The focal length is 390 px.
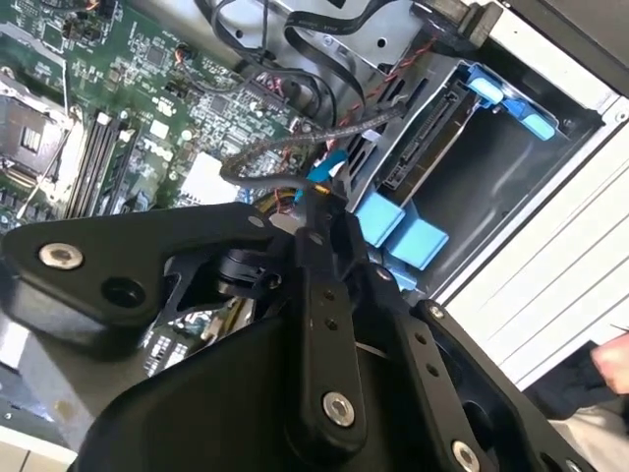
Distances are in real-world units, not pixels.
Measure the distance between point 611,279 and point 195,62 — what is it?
0.449m

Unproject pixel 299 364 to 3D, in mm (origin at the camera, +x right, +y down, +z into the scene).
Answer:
(-3, 24, 72)

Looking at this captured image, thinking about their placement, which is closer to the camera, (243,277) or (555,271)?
(243,277)

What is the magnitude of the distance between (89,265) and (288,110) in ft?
0.887

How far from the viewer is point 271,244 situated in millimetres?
110

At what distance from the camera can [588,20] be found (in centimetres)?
14.9

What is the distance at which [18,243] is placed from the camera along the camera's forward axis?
0.066 metres

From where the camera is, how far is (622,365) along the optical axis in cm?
56.7

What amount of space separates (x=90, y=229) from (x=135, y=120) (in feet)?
0.948

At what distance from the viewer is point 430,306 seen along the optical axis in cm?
11.7

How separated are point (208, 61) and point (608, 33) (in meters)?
0.256

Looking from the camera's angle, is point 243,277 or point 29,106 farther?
point 29,106

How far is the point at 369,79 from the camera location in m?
0.294

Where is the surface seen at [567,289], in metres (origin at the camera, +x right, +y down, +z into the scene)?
(0.266, 0.058, 0.403)

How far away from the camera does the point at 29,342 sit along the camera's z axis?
0.064m

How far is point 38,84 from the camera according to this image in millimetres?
319

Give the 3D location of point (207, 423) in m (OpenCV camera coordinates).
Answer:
(-0.017, 0.030, 0.061)

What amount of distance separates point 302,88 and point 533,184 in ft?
0.632

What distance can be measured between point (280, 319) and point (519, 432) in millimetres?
58

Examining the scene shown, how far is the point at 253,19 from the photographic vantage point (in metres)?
0.298

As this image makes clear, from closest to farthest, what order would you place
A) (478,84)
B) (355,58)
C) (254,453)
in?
(254,453)
(478,84)
(355,58)

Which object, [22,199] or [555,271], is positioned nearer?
[22,199]

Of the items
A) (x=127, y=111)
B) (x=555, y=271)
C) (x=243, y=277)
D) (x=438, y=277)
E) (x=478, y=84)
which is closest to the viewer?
(x=243, y=277)
